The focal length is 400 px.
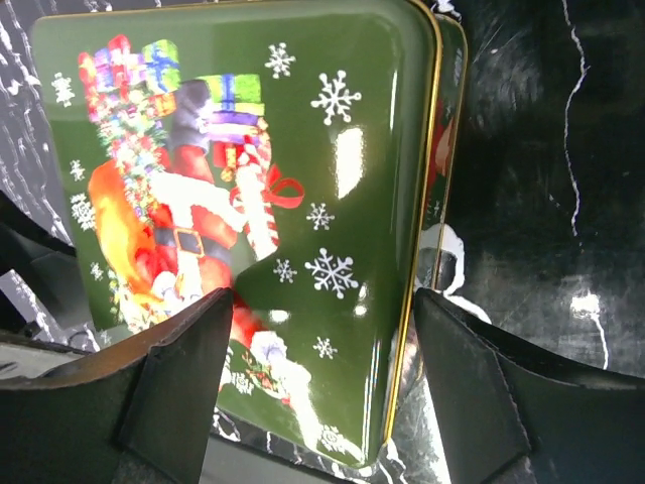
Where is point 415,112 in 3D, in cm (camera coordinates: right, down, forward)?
(2.3, -3.5, 10.2)

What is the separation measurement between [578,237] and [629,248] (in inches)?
0.61

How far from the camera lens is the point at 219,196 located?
139 mm

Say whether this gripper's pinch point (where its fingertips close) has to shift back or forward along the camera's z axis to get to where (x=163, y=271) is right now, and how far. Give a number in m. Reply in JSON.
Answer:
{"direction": "forward", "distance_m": 0.019}

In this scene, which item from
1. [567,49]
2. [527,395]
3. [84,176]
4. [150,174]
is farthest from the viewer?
[84,176]

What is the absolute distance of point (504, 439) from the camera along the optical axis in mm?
76

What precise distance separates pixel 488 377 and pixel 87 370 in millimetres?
81

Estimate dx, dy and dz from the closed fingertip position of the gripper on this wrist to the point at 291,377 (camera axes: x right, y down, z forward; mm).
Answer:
(-12, 31, 3)

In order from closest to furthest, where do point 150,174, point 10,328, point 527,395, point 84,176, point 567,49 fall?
point 527,395, point 567,49, point 150,174, point 84,176, point 10,328

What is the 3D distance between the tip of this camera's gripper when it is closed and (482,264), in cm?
7.0

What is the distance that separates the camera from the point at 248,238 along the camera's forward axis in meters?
0.139

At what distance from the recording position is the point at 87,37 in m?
0.145

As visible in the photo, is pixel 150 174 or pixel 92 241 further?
pixel 92 241

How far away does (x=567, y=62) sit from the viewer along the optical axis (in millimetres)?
126

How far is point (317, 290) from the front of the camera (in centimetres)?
13.2

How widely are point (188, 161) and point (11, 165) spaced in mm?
316

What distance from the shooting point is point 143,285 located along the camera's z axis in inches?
7.02

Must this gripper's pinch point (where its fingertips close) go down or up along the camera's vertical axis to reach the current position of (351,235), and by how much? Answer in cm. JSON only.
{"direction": "up", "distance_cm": 2.3}

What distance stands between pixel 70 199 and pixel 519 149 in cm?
19.6

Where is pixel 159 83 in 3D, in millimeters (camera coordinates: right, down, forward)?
(-58, -56, 135)

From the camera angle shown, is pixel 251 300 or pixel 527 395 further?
pixel 251 300

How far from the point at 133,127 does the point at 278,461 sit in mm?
260

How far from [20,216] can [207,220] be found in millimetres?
187

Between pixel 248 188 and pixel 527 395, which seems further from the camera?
pixel 248 188

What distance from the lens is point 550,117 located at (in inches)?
5.26

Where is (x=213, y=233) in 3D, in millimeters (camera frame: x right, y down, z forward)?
(-42, -5, 147)

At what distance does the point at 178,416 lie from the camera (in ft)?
0.322
